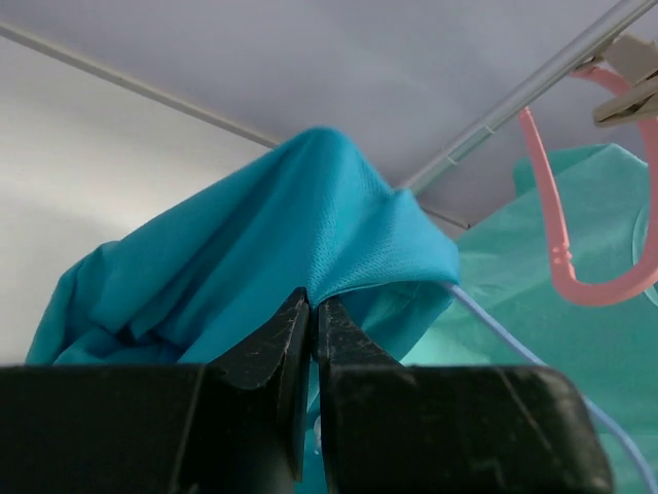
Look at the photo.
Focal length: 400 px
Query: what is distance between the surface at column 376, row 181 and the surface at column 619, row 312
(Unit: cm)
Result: 47 cm
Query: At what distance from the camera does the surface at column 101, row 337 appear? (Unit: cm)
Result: 21 cm
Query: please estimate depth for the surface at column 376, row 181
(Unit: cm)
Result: 17 cm
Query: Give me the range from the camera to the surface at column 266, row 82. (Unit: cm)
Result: 63 cm
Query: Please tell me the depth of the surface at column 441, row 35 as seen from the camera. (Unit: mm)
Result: 606 mm
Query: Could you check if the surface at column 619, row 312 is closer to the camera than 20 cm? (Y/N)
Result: N
